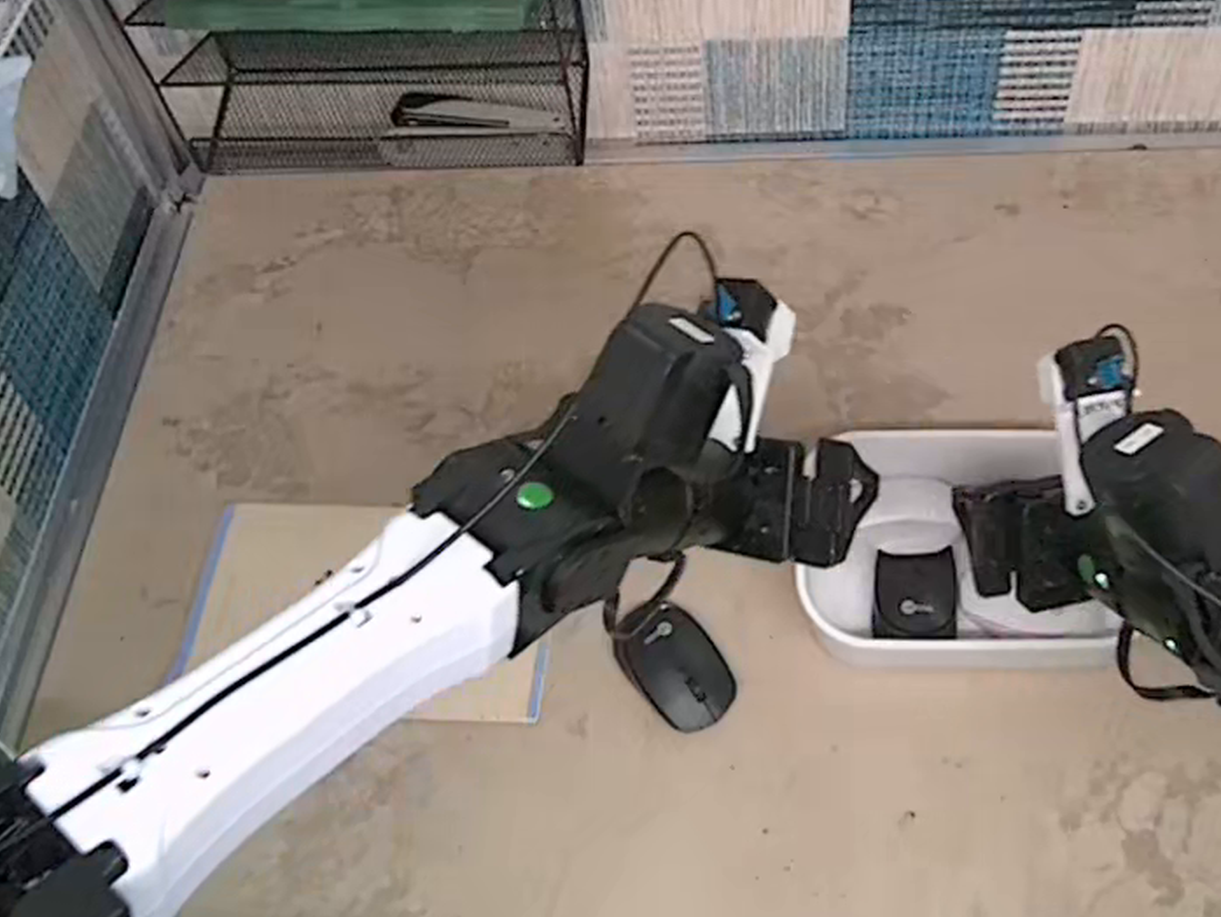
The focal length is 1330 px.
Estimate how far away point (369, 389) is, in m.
1.062
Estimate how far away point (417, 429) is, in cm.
104.6
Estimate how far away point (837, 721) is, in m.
0.896
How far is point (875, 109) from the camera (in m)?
1.243
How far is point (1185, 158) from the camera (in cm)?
122.2
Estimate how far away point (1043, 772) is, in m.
0.879
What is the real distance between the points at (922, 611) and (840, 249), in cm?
36.0
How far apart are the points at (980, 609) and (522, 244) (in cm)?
50.8
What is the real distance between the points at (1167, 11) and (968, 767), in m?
0.669
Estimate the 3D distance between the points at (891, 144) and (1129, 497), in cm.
69.4
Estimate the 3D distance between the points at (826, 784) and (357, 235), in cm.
62.3
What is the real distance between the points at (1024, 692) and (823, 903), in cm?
19.5
